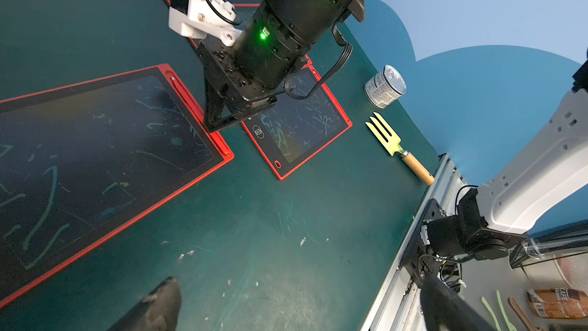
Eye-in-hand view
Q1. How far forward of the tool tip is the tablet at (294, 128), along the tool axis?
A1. Around 28.6cm to go.

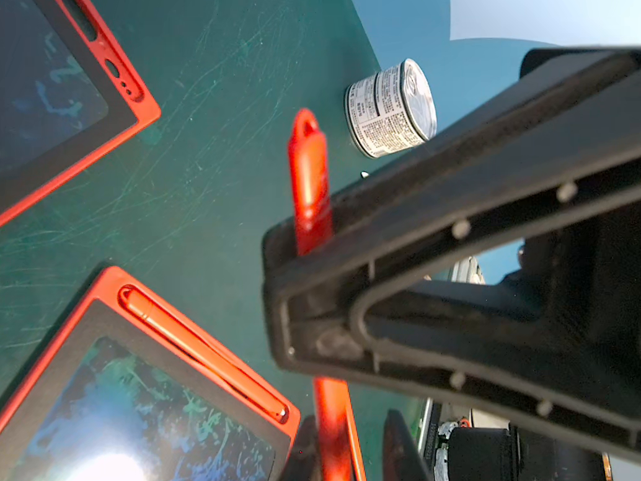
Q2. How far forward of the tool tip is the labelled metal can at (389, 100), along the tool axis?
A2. Around 28.2cm to go.

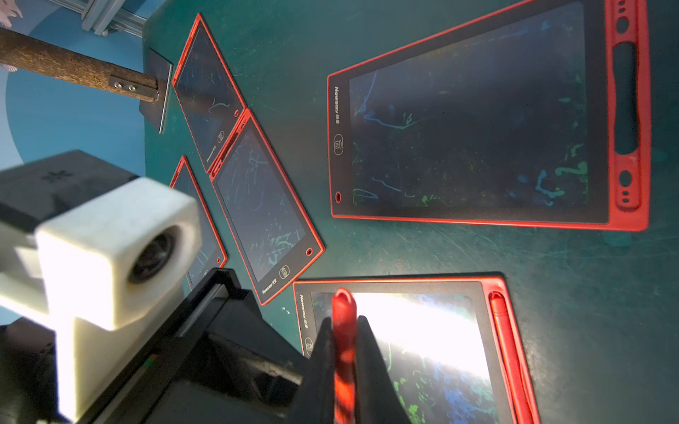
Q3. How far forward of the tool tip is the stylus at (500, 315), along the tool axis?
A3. Around 6.1cm to go.

